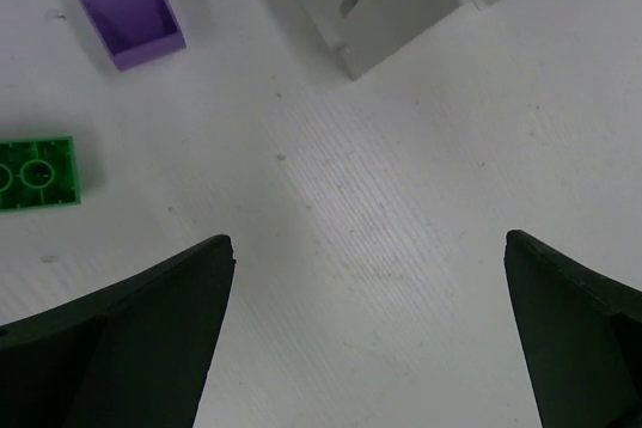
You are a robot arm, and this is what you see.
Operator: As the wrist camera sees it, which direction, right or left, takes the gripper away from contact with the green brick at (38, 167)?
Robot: Right
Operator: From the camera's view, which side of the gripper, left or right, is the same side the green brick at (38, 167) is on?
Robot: Left
